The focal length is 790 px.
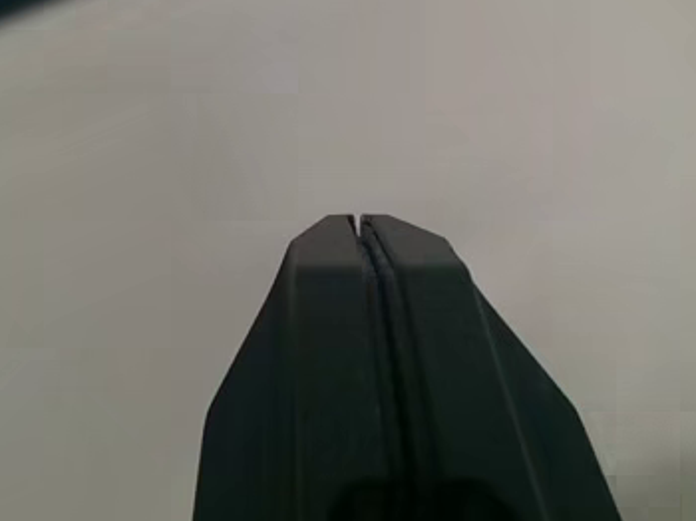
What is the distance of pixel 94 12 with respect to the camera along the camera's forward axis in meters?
0.18

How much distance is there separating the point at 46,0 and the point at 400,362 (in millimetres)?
150

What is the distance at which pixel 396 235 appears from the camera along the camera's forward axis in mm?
86

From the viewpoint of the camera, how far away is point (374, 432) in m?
0.06

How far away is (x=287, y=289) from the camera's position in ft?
0.25

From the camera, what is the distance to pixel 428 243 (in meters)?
0.08

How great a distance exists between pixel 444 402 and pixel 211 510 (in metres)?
0.02

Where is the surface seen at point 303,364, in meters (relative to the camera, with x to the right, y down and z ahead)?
(-0.004, 0.009, 0.067)

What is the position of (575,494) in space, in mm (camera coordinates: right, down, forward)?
(17, 18, 63)

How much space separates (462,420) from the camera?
0.209ft

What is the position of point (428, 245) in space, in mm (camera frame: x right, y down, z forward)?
(8, -2, 83)

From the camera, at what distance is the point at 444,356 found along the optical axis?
0.224 ft

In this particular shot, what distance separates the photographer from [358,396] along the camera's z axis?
0.07m

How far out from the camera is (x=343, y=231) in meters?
0.09
